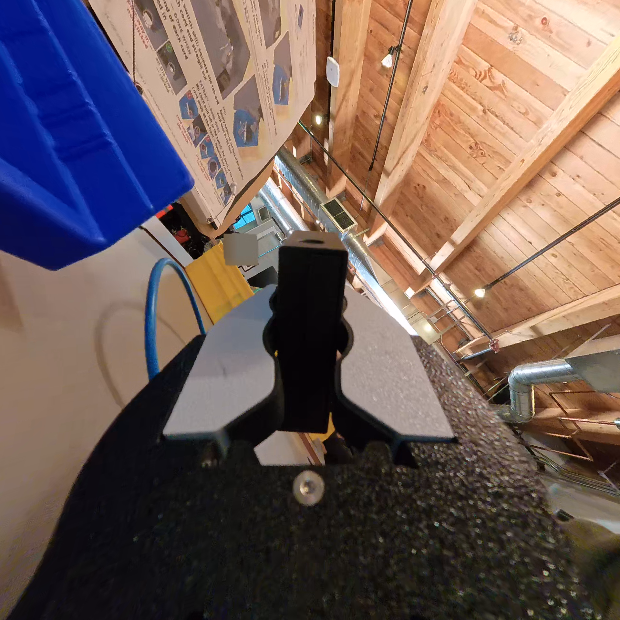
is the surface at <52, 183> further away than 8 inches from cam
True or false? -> False.
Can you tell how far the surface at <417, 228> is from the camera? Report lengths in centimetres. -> Roughly 396.0 centimetres.
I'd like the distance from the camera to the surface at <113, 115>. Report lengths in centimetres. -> Roughly 14.0 centimetres.
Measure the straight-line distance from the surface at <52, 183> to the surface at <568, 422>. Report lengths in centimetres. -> Roughly 407.1 centimetres.
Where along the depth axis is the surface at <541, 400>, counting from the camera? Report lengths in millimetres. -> Roughly 3612 millimetres.
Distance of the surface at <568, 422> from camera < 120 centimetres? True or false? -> False.
